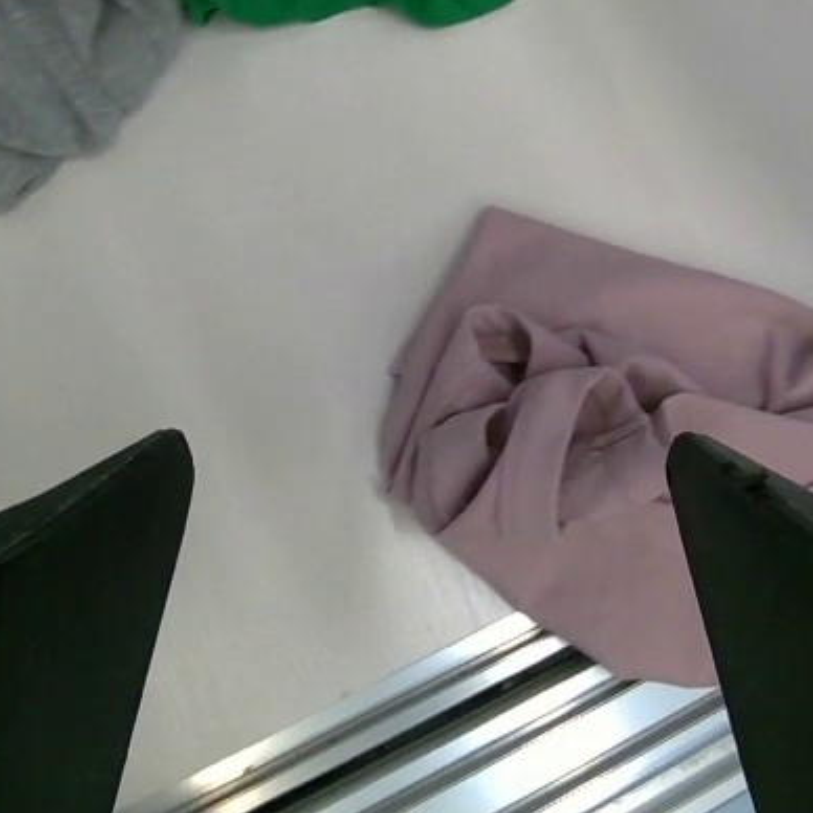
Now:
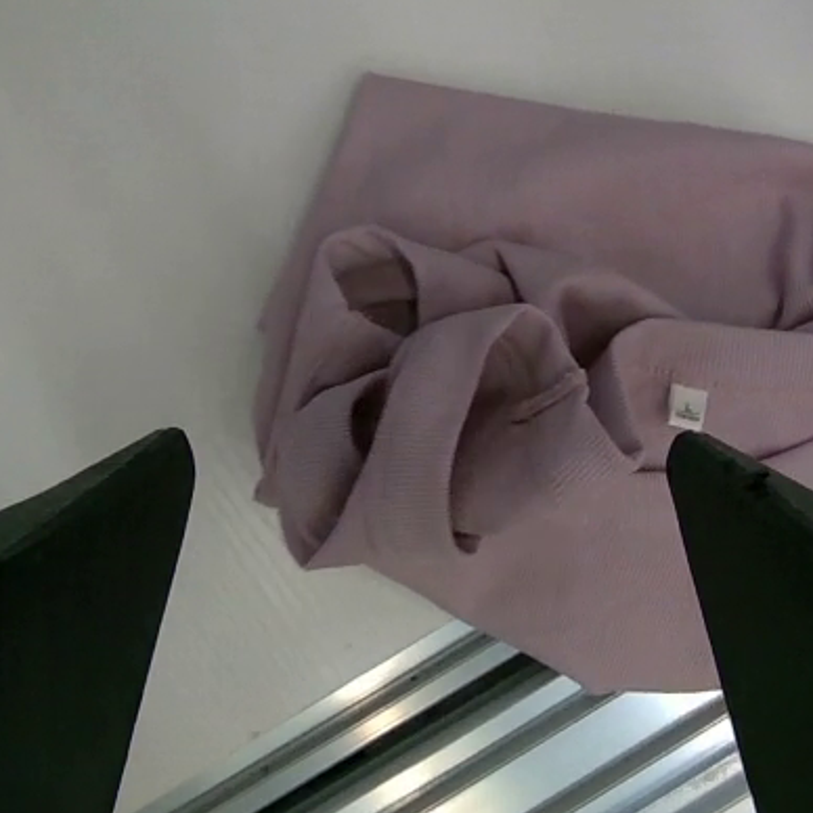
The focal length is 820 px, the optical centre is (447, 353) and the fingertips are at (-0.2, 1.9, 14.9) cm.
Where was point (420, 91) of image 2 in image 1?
[527, 223]
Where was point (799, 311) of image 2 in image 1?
[779, 404]
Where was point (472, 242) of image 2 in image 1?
[564, 327]
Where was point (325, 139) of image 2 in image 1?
[455, 246]
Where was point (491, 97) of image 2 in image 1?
[576, 234]
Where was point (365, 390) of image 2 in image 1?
[495, 414]
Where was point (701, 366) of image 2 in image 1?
[719, 429]
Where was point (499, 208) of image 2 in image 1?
[582, 307]
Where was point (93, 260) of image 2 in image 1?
[271, 309]
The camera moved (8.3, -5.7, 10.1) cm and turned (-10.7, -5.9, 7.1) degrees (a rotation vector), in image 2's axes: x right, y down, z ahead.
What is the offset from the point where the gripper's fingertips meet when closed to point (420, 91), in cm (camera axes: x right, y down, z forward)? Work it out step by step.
Same point in image 1: (527, 223)
Lens distortion: small
Corrected for the turn = (527, 223) rotated by (10.7, 5.9, -7.1) degrees = (592, 41)
Disparity in x = 592 − 420 = 172 px
Pixels from centre = 592 − 447 = 145 px
Depth = (focal length × move right − pixels from centre × move ahead) ÷ disparity = (820 × 8.3 − 145 × 10.1) ÷ 172 = (6806 − 1464.5) ÷ 172 = 5341.5 ÷ 172 = 31.1 cm
Right of the camera = (x − centre x) × depth ÷ focal length = (420 − 447) × 31.1 ÷ 820 = -1.0 cm
Down from the camera = (y − centre y) × depth ÷ focal length = (91 − 353) × 31.1 ÷ 820 = -9.9 cm
Offset = (right, down, depth) − fingertips = (-1.0, -9.9, 31.1) − (-0.2, 1.9, 14.9) = (-0.8, -11.8, 16.2) cm
Is that point where the fingertips would close? no
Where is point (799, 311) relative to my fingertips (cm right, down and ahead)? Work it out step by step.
Same point in image 1: (779, 404)
Lens distortion: small
Corrected for the turn = (779, 404) rotated by (10.7, 5.9, -7.1) degrees = (881, 200)
Disparity in y = 200 − 311 = -111 px
Pixels from centre = 200 − 353 = -153 px
Depth = (focal length × move down − pixels from centre × move ahead) ÷ disparity = (820 × (-5.7) − (-153) × 10.1) ÷ (-111) = (-4674 − (-1545.3)) ÷ (-111) = -3128.7 ÷ (-111) = 28.2 cm
Right of the camera ≈ 12.2 cm
Down from the camera ≈ -1.5 cm
Offset = (right, down, depth) − fingertips = (12.2, -1.5, 28.2) − (-0.2, 1.9, 14.9) = (12.4, -3.4, 13.3) cm
Is that point where the fingertips would close? no
